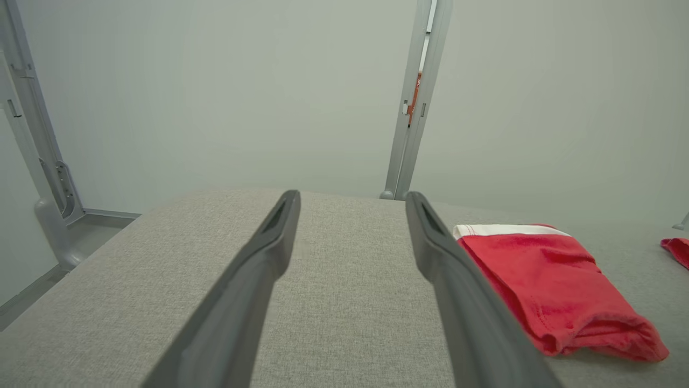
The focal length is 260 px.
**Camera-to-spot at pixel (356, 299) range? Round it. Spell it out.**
Twenty-six centimetres.

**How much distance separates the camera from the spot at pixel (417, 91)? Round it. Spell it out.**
Sixty-seven centimetres.

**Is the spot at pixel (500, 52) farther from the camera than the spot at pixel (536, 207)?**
No.

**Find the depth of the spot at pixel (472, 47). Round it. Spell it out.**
Sixty-two centimetres.

